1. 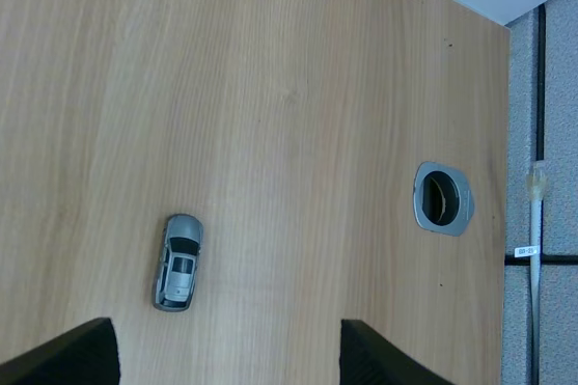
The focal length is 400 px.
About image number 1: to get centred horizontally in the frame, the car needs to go right.
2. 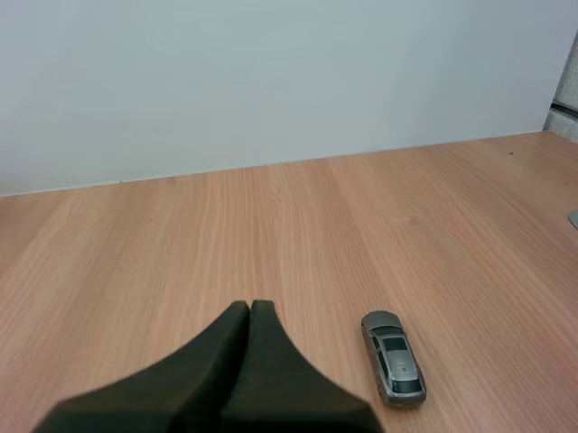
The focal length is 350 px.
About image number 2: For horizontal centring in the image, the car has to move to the left.
